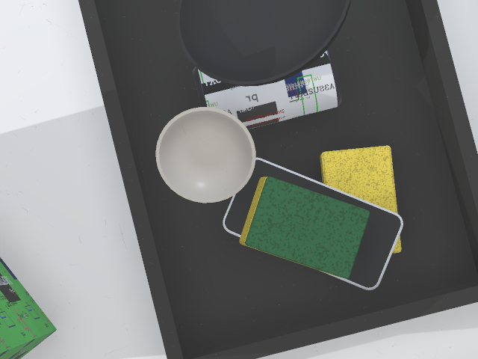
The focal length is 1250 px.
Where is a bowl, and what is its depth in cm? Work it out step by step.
Position in the image: (205, 155)
Opposite edges: (156, 154), (255, 154)
Apparent size = 255 - 156 = 99 px
Real size ≈ 8.4 cm
Distance from the camera = focal length · real size / apparent size = 1250 · 8.4 / 99 = 106.1 cm
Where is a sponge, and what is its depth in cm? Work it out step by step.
Position in the image: (305, 226)
Opposite edges: (250, 208), (359, 245)
Apparent size = √((359 - 250)² + (245 - 208)²) = 115 px
Real size ≈ 9.8 cm
Distance from the camera = focal length · real size / apparent size = 1250 · 9.8 / 115 = 106.5 cm
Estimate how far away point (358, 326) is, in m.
1.061
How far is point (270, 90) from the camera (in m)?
1.080
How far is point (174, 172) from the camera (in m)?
1.086
